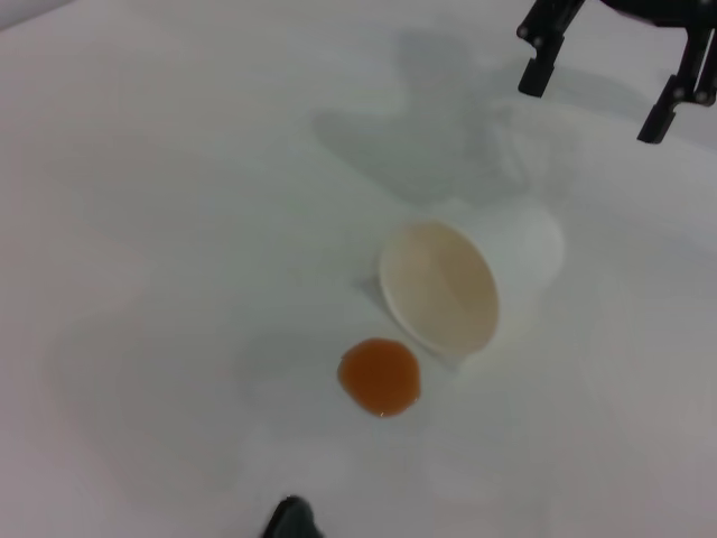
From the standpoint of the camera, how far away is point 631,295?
0.408 metres

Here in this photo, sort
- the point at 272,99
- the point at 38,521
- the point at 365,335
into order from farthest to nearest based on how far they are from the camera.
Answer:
the point at 272,99
the point at 365,335
the point at 38,521

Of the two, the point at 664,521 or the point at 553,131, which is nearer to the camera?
the point at 664,521

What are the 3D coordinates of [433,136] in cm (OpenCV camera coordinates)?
(5.9, -9.7, 49.0)

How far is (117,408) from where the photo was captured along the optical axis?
0.298 meters

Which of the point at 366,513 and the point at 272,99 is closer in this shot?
the point at 366,513

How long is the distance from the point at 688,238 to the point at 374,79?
0.252 meters

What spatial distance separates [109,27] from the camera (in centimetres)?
51.3

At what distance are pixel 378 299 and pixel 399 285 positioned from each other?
0.056 ft

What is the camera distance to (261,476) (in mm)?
287

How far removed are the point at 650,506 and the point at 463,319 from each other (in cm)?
12.1

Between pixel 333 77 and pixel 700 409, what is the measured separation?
1.099 feet

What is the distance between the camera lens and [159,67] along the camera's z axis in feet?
1.603

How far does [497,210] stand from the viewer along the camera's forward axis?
44.2cm

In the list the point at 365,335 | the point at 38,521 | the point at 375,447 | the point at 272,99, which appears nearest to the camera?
the point at 38,521

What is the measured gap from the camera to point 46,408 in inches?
11.52

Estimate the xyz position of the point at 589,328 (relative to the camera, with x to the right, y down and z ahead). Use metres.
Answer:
(0.133, 0.032, 0.383)

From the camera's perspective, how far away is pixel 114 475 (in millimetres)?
277

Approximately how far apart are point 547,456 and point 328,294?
13.5cm

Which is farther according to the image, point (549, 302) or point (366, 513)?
point (549, 302)

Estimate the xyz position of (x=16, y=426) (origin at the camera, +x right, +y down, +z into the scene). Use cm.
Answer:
(-13.8, 6.4, 28.5)

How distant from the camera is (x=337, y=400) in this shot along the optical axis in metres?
0.320

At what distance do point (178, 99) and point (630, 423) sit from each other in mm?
343
